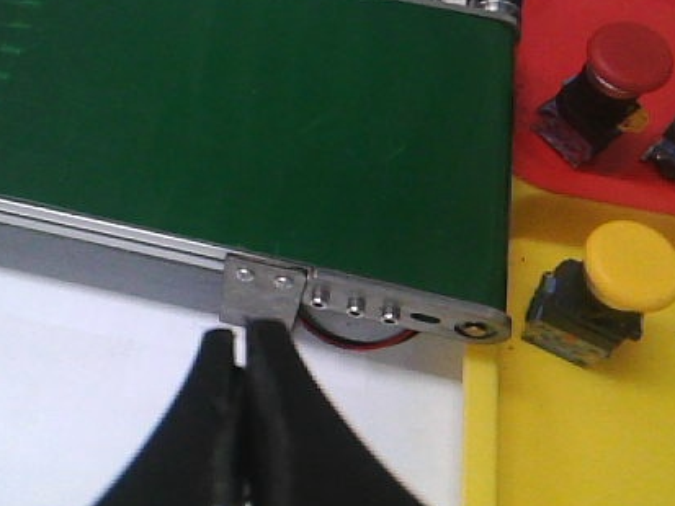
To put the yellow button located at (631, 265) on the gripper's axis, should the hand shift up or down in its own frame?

down

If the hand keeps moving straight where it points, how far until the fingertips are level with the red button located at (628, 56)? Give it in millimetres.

260

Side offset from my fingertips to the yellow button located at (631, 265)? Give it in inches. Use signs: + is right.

5.8

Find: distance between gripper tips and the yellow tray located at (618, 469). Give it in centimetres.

29.6

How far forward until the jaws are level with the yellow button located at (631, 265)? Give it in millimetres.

182

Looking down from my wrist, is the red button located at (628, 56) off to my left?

no

